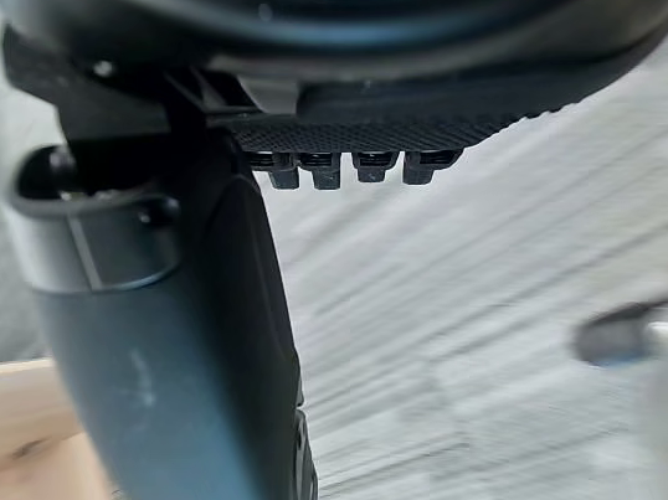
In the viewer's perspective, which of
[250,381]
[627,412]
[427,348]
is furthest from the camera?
[427,348]

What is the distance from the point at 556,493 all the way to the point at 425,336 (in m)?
0.286

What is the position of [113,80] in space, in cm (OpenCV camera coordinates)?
(-2.8, -2.1, 5.0)

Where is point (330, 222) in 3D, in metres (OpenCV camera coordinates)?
(-0.007, -0.057, 0.786)

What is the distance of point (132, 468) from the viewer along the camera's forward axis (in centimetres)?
6.3

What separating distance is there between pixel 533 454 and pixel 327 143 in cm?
62.3

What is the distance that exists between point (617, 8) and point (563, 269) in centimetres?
56.5

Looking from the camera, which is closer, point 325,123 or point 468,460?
point 325,123

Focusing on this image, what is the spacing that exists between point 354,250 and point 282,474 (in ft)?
2.216

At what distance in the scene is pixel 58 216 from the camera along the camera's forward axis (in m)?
0.046

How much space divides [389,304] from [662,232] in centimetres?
41.1

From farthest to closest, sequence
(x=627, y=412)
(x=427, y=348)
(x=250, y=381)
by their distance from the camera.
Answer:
(x=427, y=348) → (x=627, y=412) → (x=250, y=381)

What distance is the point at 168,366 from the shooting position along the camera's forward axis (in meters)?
0.055

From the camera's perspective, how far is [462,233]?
618 mm

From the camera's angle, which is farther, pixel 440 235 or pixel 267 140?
pixel 440 235

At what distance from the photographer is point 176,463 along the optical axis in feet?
0.207

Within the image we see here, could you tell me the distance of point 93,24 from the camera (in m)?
0.046

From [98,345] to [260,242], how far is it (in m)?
0.027

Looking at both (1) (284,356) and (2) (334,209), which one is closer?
(1) (284,356)

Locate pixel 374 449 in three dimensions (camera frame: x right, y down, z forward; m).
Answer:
(0.074, 0.368, 0.677)

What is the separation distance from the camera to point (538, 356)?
535 mm

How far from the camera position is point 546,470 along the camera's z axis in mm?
513

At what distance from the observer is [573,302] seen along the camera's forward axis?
0.515 meters
